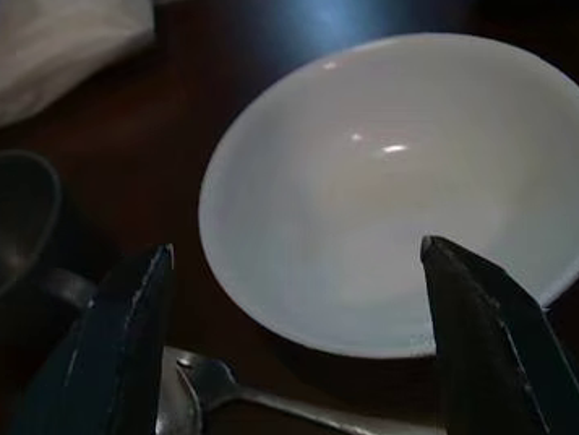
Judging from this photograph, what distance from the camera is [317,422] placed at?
25.4 cm

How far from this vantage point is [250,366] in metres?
0.28

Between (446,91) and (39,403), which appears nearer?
(39,403)

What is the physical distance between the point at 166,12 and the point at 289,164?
0.719 ft

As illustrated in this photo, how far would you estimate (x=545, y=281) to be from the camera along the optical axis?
22.5 cm

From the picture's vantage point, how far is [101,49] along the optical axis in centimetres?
40.7

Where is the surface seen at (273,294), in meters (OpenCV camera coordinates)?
(-0.007, 0.029, 0.251)

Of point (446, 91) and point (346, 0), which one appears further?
point (346, 0)

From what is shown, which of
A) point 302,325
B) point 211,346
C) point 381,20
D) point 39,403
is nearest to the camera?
point 39,403

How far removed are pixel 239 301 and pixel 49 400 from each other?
167 mm

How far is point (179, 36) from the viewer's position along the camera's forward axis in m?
0.44

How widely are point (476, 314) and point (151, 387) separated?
44 mm

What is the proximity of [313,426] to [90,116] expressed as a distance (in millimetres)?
253

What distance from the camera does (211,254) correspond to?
0.837ft

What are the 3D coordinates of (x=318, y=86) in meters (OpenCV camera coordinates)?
(0.013, -0.060, 0.304)

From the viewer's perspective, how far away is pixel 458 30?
36.1 cm

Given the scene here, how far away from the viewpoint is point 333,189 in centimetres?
30.5

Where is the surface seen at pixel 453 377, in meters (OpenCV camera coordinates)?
(0.023, 0.023, 0.099)

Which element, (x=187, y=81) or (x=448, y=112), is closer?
(x=448, y=112)

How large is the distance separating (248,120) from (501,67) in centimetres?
10.9

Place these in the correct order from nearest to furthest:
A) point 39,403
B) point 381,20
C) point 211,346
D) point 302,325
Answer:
point 39,403
point 302,325
point 211,346
point 381,20

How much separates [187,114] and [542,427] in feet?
1.11

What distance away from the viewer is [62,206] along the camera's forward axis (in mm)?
277
